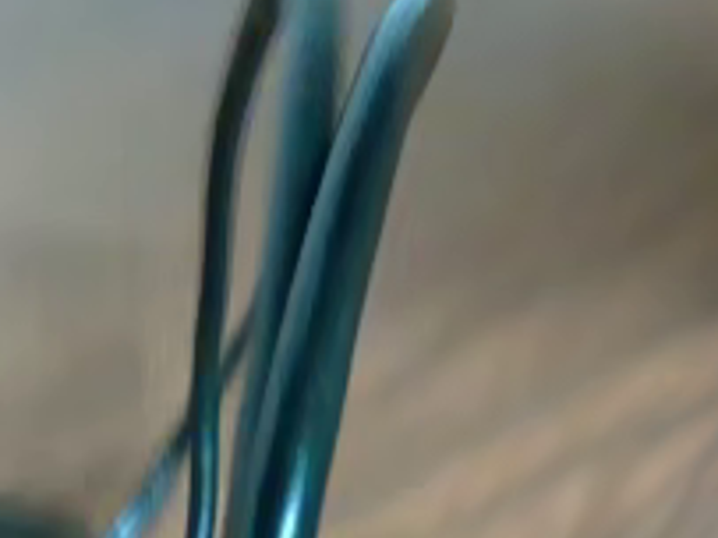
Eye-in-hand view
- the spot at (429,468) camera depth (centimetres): 25.6
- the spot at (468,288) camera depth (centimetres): 29.7
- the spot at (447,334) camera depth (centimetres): 28.4
